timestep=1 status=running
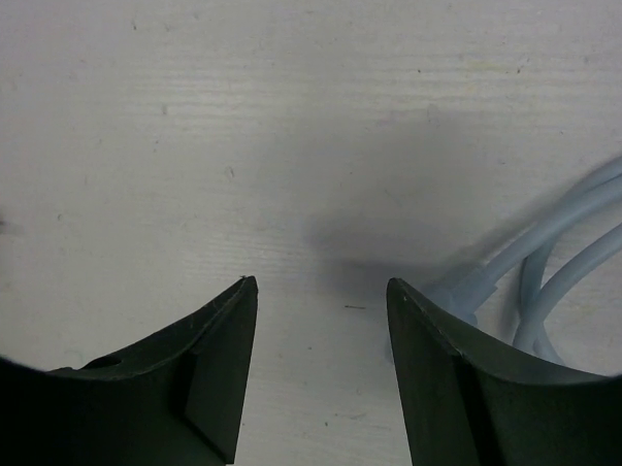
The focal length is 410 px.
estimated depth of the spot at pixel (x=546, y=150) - 14.8 cm.
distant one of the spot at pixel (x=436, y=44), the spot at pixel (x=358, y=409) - The spot at pixel (x=358, y=409).
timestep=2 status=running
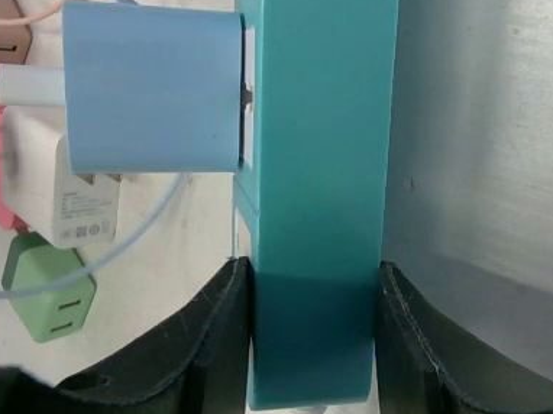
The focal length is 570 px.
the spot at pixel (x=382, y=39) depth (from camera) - 12.3 cm.
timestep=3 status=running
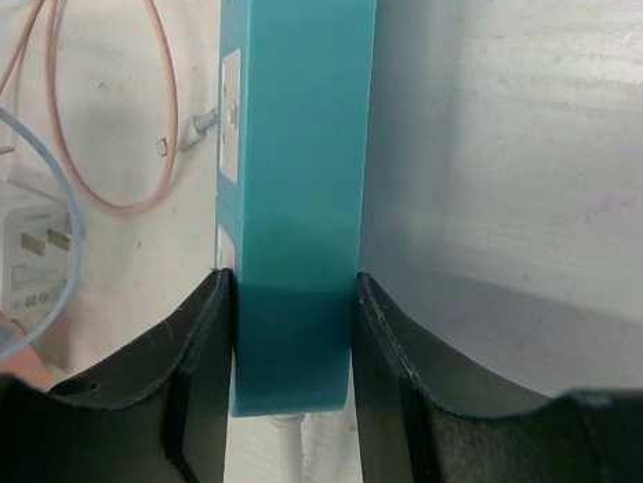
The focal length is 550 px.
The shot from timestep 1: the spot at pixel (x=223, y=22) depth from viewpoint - 16.8 cm.
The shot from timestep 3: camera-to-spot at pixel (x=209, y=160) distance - 20.2 cm.
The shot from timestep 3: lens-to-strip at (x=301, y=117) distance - 12.6 cm.
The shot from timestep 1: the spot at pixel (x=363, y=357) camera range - 18.7 cm.
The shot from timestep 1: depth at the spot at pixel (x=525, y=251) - 15.8 cm.
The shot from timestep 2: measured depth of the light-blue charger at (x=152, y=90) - 14.2 cm.
